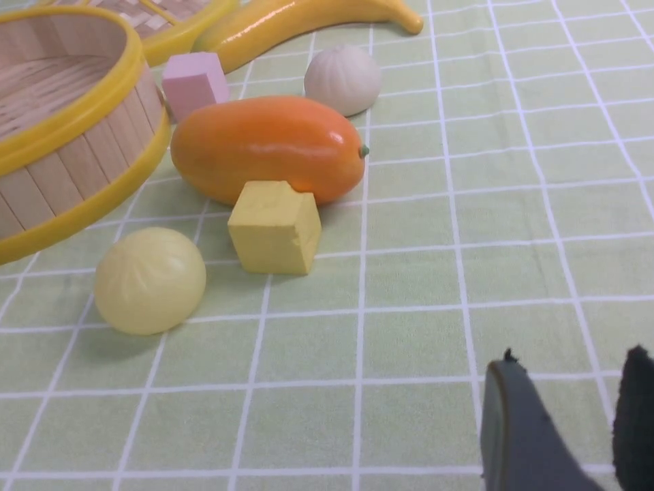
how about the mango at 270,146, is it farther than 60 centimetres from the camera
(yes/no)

no

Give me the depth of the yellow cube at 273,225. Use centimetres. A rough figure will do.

about 29 centimetres

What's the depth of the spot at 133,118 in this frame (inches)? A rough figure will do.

about 15 inches

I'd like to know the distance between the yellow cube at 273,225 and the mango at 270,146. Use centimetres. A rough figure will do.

about 4 centimetres

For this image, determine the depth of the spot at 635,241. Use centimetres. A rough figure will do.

about 29 centimetres

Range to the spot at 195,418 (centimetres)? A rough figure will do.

about 26 centimetres

